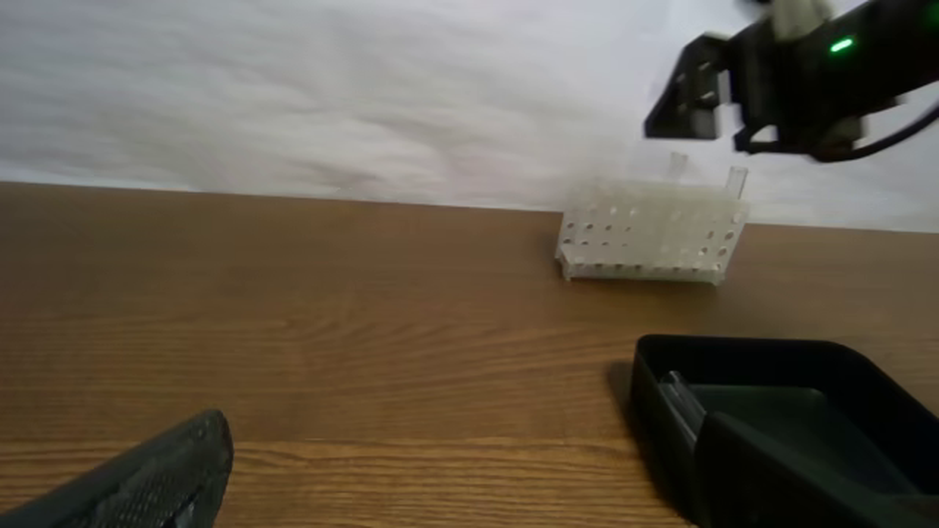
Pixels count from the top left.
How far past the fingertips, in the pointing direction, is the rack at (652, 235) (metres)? ~0.384 metres
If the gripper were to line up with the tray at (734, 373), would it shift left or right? right
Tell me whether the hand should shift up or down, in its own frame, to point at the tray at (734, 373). down
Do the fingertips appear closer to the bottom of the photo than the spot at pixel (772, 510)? no
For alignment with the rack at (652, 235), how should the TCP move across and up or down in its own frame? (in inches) right: 7.3 inches; down: 4.5 inches
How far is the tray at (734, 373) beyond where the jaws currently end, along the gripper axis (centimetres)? ~23.1 centimetres
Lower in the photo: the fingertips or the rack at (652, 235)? the fingertips
